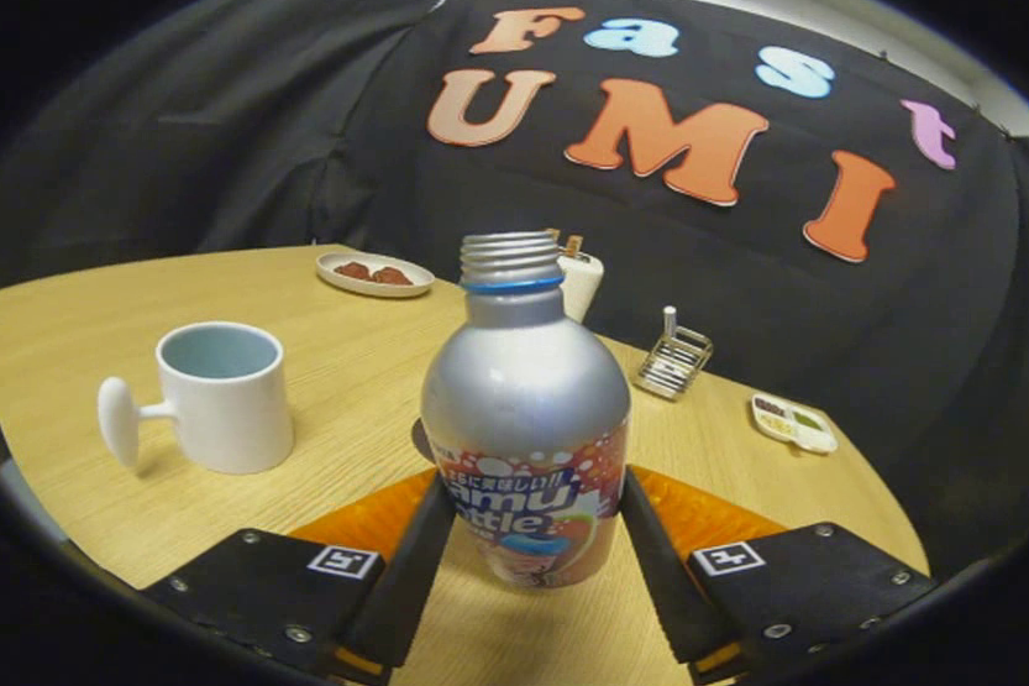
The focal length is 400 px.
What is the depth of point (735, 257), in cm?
71.1
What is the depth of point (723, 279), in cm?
73.3
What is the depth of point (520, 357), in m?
0.105
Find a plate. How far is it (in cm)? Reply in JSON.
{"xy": [368, 288], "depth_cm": 55.3}
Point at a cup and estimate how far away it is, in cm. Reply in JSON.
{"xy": [220, 359], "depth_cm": 20.7}
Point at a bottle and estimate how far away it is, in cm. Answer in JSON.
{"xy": [528, 387], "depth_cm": 10.2}
